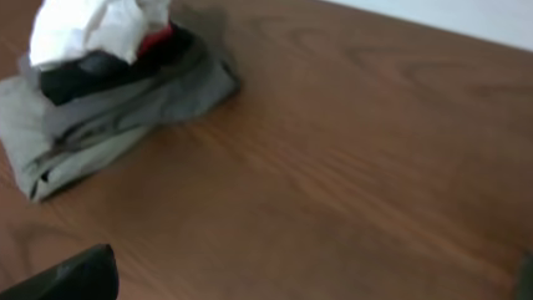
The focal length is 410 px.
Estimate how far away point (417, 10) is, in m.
0.635
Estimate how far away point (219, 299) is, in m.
0.424
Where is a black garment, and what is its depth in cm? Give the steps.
Pixel: (97, 72)
Opposite edges: (38, 83), (184, 48)
Size in pixels = √((184 - 38)² + (83 - 48)²) = 150 px
Actual size ≈ 19.6 cm
Depth = focal length × actual size / size in pixels = 410 × 19.6 / 150 = 53.6 cm
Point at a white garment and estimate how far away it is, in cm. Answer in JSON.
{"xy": [105, 4], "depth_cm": 52.3}
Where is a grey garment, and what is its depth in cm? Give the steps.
Pixel: (168, 97)
Opposite edges: (54, 143), (225, 64)
Size in pixels = √((225 - 54)² + (143 - 64)²) = 188 px
Actual size ≈ 25.1 cm
Depth = focal length × actual size / size in pixels = 410 × 25.1 / 188 = 54.7 cm
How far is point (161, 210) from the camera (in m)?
0.501
